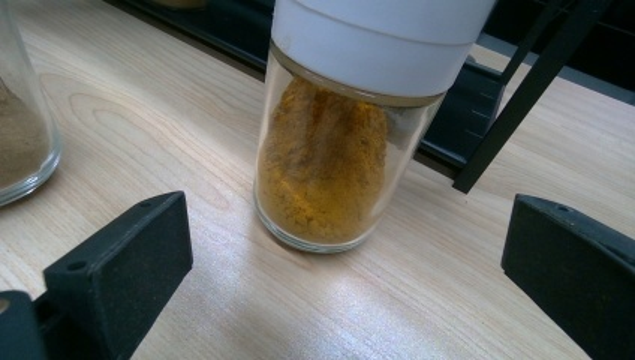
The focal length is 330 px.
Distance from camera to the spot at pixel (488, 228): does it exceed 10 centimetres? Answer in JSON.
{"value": true}
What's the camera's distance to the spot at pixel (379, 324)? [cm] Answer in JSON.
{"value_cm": 14.2}
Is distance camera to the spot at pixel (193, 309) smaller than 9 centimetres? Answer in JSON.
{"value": false}
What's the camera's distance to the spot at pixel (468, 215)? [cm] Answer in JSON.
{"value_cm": 20.3}
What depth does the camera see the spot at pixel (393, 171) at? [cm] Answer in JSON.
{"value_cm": 13.3}
